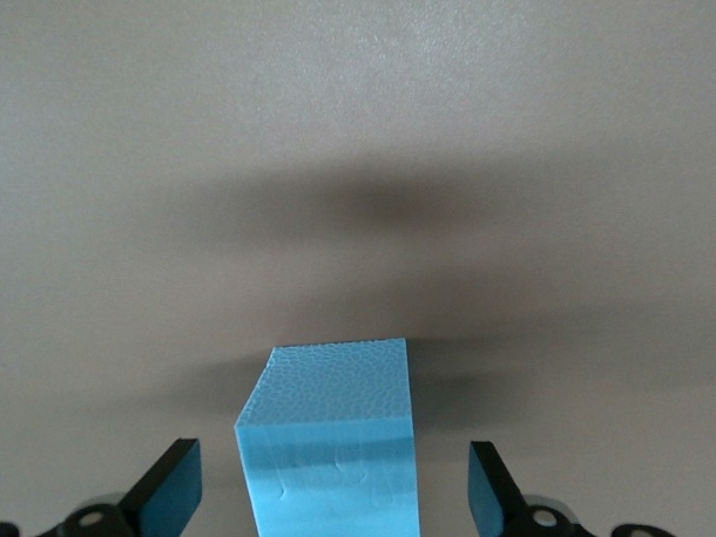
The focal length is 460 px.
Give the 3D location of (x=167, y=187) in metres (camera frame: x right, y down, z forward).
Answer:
(-0.078, -0.033, 0.188)

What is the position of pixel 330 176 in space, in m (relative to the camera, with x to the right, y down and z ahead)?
(-0.011, -0.037, 0.183)

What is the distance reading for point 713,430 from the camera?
20.7cm

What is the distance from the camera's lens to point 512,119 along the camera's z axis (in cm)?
17.2

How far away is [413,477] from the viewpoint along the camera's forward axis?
151 mm

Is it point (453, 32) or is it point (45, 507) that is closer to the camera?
point (453, 32)

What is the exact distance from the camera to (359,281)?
0.641 feet

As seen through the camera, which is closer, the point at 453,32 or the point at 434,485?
the point at 453,32

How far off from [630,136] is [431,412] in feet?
0.471

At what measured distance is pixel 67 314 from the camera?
209mm

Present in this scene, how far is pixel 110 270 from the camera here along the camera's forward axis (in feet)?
0.658

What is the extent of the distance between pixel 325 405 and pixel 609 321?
12.9 centimetres

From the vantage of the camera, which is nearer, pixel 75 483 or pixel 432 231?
pixel 432 231

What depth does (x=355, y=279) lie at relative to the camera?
0.195m

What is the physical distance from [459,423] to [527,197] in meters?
0.110

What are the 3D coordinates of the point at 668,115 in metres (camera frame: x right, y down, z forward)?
(0.116, -0.057, 0.168)

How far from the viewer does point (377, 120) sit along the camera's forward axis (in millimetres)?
175

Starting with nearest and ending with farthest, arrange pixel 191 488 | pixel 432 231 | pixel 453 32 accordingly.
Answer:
pixel 191 488 → pixel 453 32 → pixel 432 231

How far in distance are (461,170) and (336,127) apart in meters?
0.052

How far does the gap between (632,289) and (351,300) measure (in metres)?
0.119

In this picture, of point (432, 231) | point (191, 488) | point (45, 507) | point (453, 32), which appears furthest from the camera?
point (45, 507)

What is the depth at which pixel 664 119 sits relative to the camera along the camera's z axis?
169 millimetres

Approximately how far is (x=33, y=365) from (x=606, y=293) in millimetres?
265
